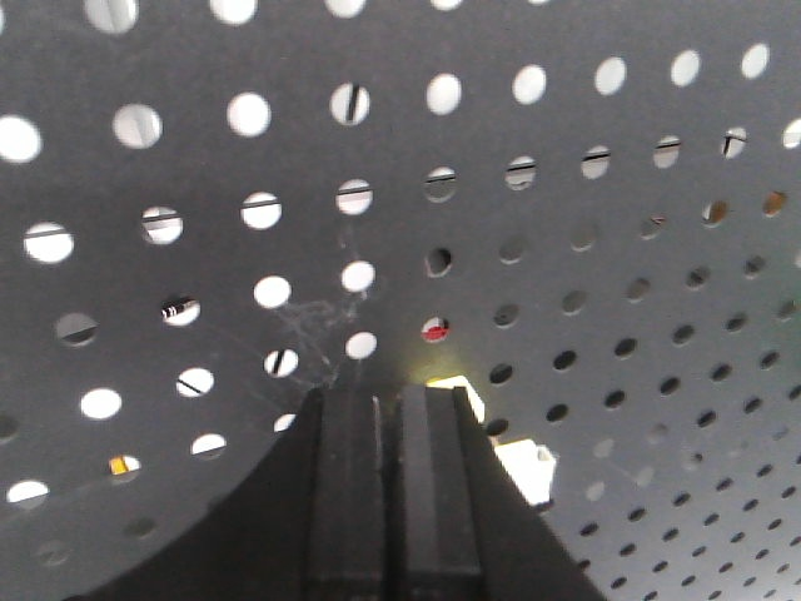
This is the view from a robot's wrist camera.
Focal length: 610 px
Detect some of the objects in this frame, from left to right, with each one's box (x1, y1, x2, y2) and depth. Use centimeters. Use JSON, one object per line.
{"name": "black perforated metal panel", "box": [0, 0, 801, 601], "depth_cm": 12.8}
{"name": "yellow block", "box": [427, 376, 486, 423], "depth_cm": 14.0}

